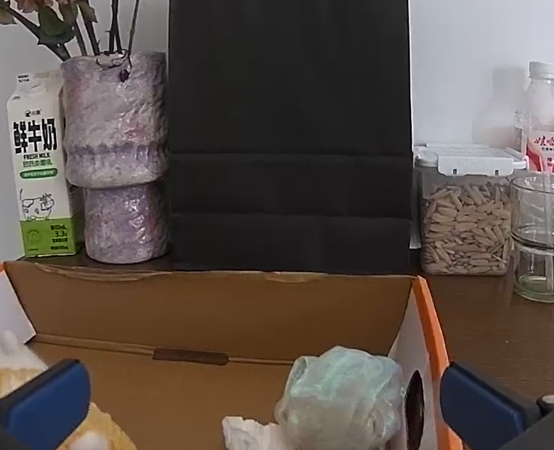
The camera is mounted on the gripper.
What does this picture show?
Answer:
A gripper reaches over an open cardboard box on a dark wooden surface, with a row of household items standing behind it against a pale wall.
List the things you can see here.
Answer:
A milk carton, a vase with flowers, a black paper bag, a clear tub of seed-like pieces, glassware, a bottle, an open cardboard box, a shiny translucent bundle, and two dark blue gripper fingers.
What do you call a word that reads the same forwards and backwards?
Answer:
A palindrome.
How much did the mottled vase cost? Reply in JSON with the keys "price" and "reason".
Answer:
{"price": null, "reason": "The photo doesn't show what the vase cost."}
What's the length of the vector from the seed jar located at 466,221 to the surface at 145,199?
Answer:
14.1 inches
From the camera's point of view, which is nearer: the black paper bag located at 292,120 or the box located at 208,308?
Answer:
The box
